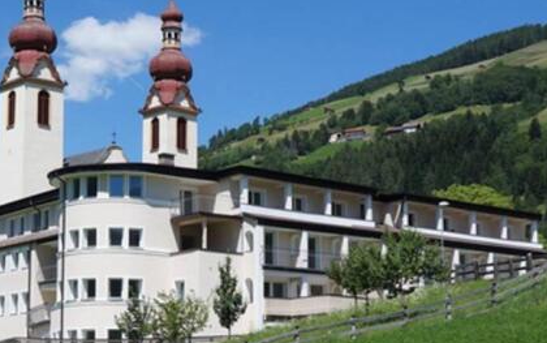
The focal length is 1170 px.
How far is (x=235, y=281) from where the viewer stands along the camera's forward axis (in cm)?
5345

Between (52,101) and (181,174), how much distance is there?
16.8 meters

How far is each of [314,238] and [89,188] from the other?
13106 millimetres

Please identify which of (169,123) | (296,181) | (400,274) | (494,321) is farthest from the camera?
(169,123)

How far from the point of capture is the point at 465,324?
3788cm

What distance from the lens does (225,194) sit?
62936 millimetres

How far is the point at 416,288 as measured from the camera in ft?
189

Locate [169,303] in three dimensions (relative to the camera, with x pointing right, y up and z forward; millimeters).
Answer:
(-4520, -5745, 51071)

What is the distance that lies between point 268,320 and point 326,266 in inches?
236

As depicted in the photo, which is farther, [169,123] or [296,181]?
[169,123]

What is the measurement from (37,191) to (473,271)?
94.5ft

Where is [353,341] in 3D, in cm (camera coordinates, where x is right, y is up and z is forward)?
(267, -564, 3916)

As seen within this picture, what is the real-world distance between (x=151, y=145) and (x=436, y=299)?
3423 centimetres

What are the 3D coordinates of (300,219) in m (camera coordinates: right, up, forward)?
(1.46, -2.64, 64.45)

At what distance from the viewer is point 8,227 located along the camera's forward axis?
68.3m

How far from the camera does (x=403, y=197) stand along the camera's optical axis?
234 feet

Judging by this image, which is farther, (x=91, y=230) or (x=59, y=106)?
(x=59, y=106)

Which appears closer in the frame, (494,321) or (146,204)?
(494,321)

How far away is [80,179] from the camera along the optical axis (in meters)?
59.6

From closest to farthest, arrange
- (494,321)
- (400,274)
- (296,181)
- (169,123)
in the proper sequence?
(494,321)
(400,274)
(296,181)
(169,123)

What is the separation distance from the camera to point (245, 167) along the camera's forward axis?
6088 centimetres

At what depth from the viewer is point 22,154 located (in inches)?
2863

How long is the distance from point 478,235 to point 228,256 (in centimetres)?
2539
